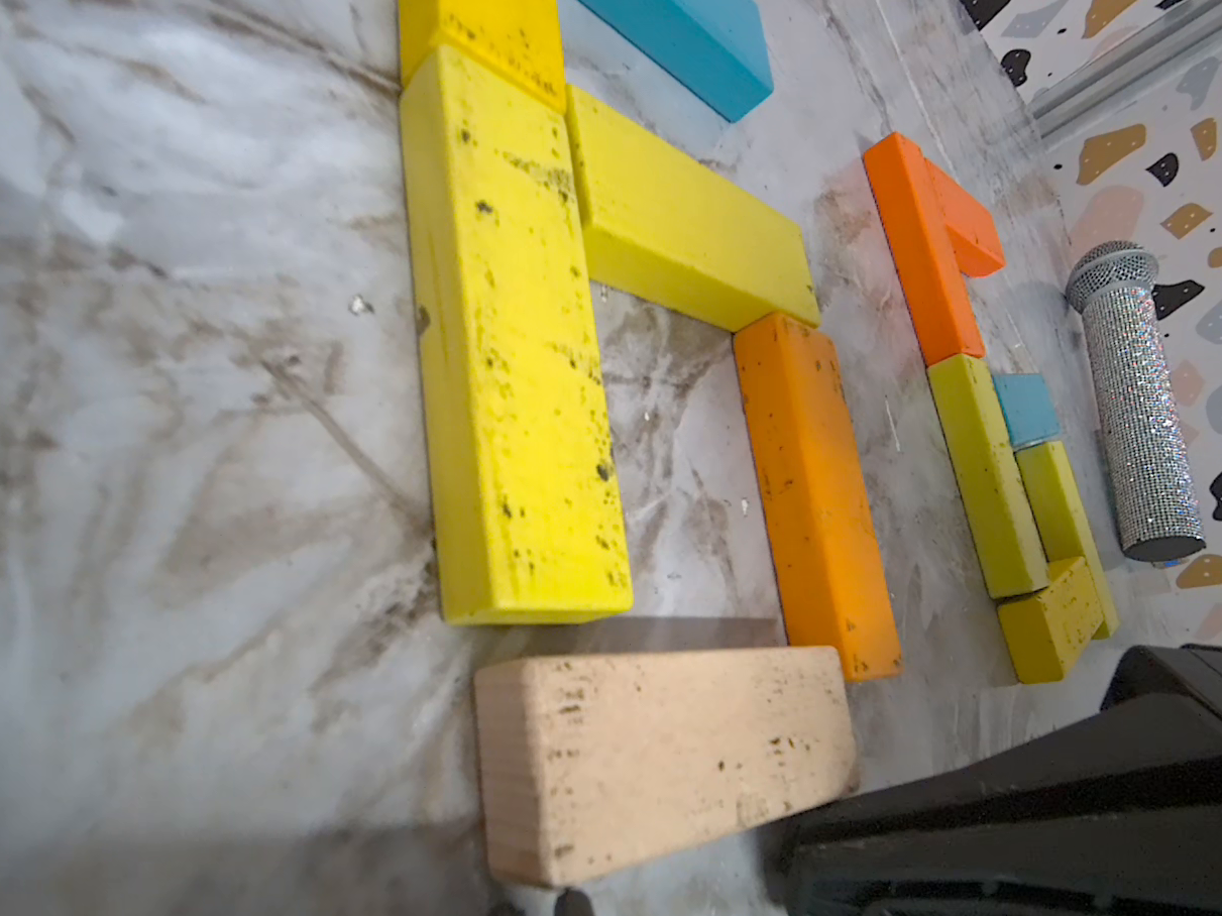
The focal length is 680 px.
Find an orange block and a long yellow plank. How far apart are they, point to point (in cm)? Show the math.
Orange block: pixel (831, 583), depth ≈ 15.7 cm
Long yellow plank: pixel (529, 520), depth ≈ 10.0 cm
Gap in the image plane ≈ 7.2 cm
Depth gap = 15.7 - 10.0 = 5.7 cm
Straight-line distance = √(gap in the image plane² + depth gap²) = √(7.2² + 5.7²) = 9.2 cm
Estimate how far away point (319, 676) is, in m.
0.090
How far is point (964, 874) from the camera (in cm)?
11.8
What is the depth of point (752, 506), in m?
0.167
